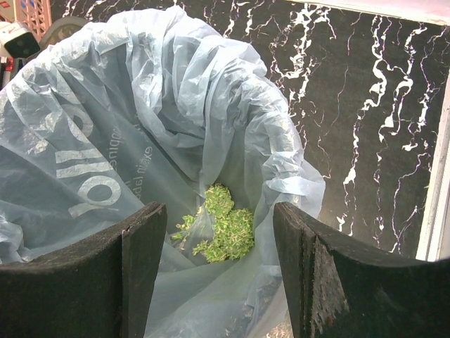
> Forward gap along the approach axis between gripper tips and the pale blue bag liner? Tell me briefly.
10.1 cm.
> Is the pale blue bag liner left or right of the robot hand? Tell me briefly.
Left for the pale blue bag liner.
